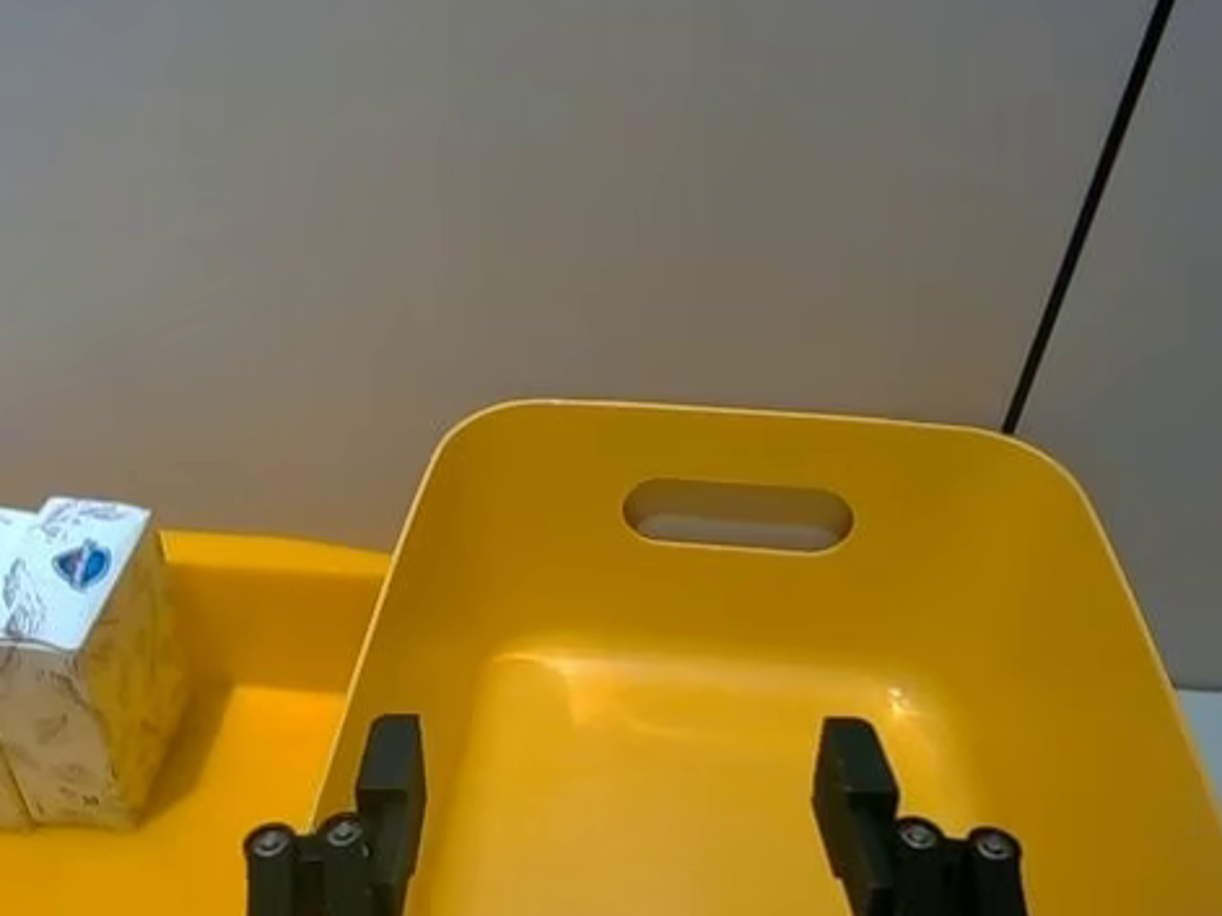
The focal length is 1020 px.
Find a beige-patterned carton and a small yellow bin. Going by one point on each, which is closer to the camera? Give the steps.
Beige-patterned carton: pixel (73, 657), depth ≈ 28.5 cm
Small yellow bin: pixel (621, 691), depth ≈ 40.0 cm
Compare the depths: 28.5 < 40.0
Closer: beige-patterned carton
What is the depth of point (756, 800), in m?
0.369
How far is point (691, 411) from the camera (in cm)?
33.7
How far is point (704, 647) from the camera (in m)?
0.404
